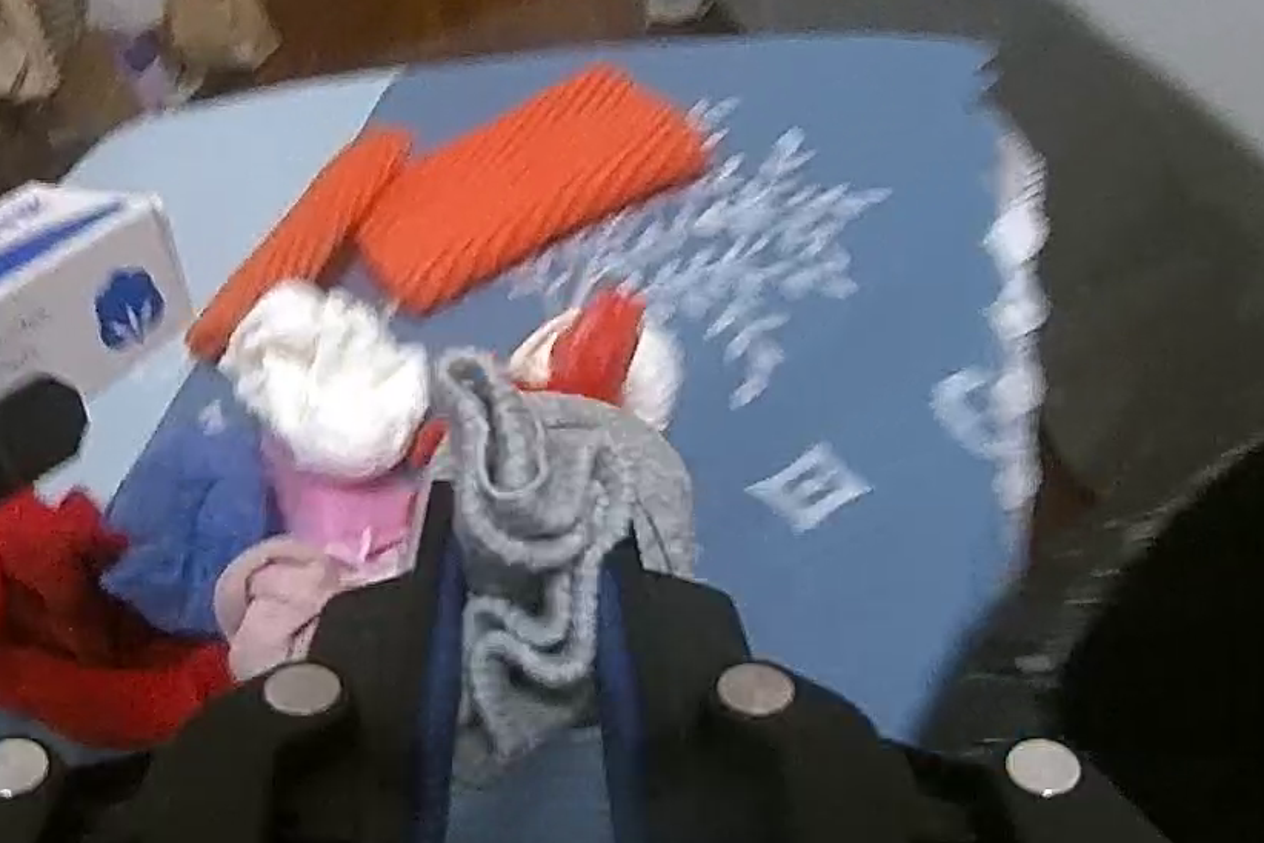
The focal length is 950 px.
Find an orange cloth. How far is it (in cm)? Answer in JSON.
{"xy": [595, 145], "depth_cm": 40.4}
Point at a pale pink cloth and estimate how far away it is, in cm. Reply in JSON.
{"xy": [271, 596], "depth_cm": 24.3}
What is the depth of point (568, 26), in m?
1.86
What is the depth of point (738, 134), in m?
0.41
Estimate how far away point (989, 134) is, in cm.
36.4
